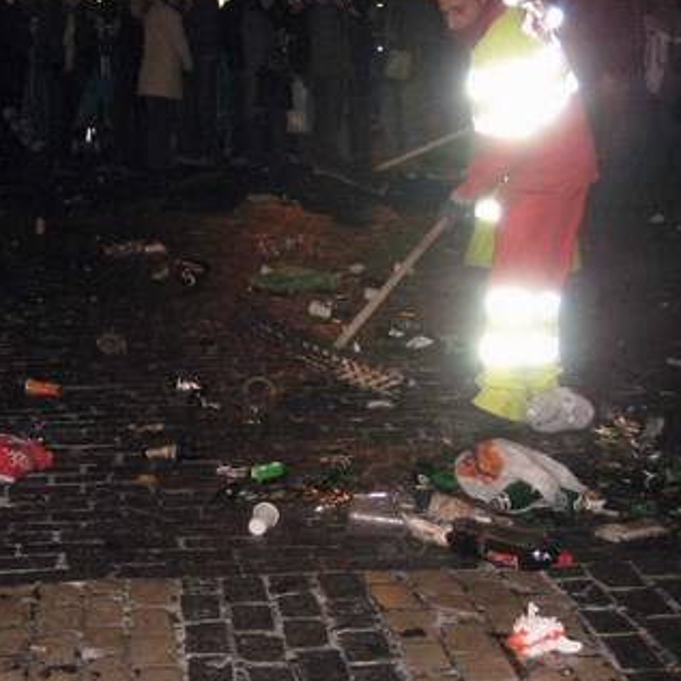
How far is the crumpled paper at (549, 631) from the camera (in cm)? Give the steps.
Opposite edges: (523, 610), (580, 653)
Real size ≈ 21.1 cm
Apparent size = √((580 − 523)² + (653 − 610)²) = 71 px
Focal length ≈ 1640 px
Depth = focal length × real size / apparent size = 1640 × 21.1 / 71 = 487.4 cm
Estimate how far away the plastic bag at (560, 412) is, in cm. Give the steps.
Opposite edges: (524, 416), (595, 409)
Real size ≈ 31.3 cm
Apparent size = √((595 − 524)² + (416 − 409)²) = 71 px
Depth = focal length × real size / apparent size = 1640 × 31.3 / 71 = 723.0 cm
